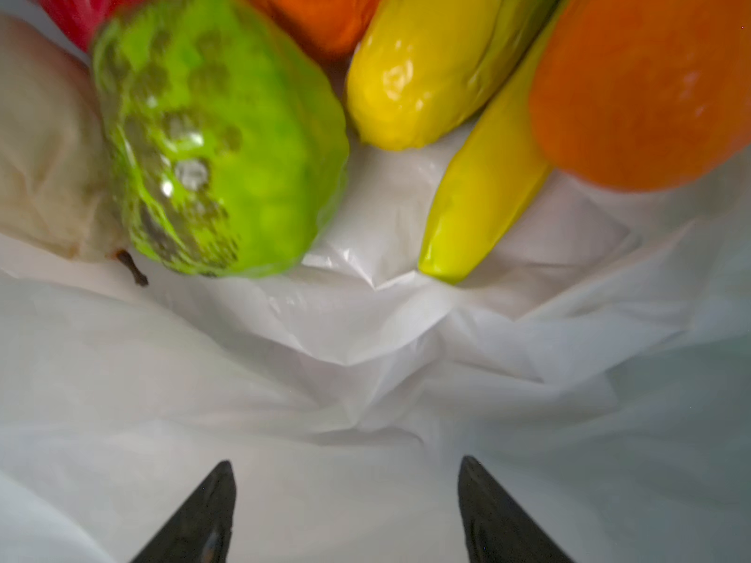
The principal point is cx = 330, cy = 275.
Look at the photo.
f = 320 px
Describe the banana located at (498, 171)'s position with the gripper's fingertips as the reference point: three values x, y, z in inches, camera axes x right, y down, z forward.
(2.1, -3.5, 0.4)

